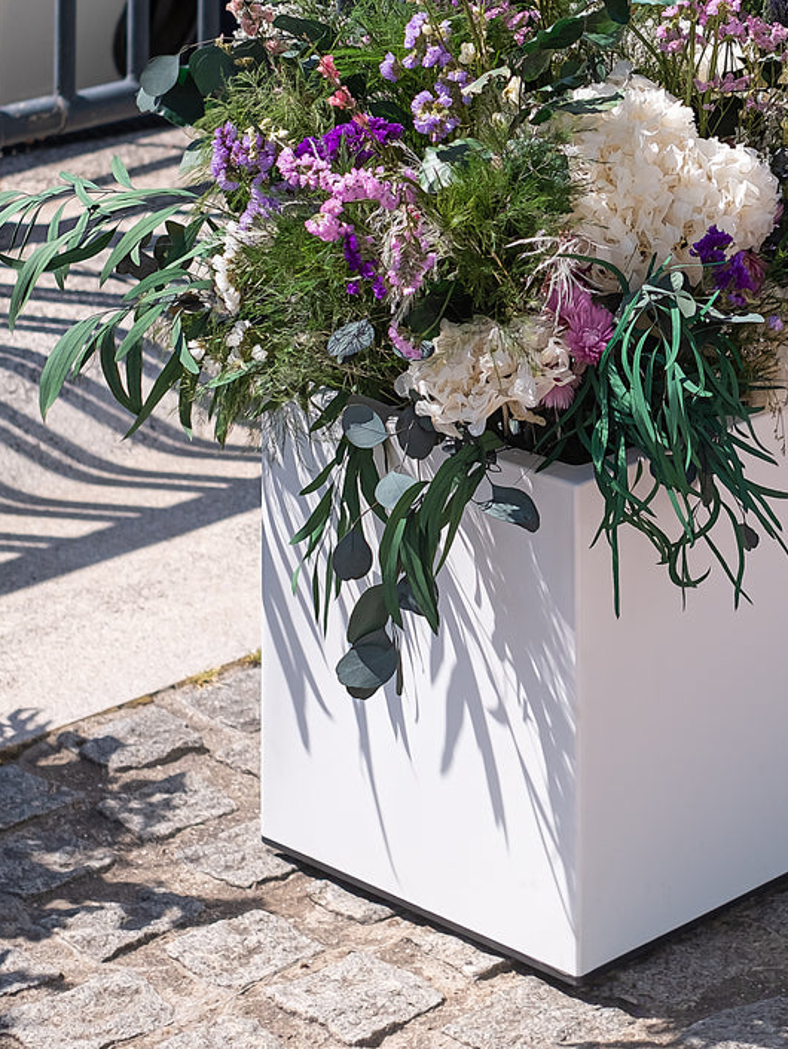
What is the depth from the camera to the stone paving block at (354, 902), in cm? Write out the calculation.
Opposite edges: (308, 886), (384, 920)
True size across the line of sight ≈ 10.4 cm
Size in the image = sqrt((384 - 308)^2 + (920 - 886)^2) = 83 px
Focal length ≈ 4320 px
Distance from the camera = focal length * true size / size in the image = 4320 * 10.4 / 83 = 541.3 cm
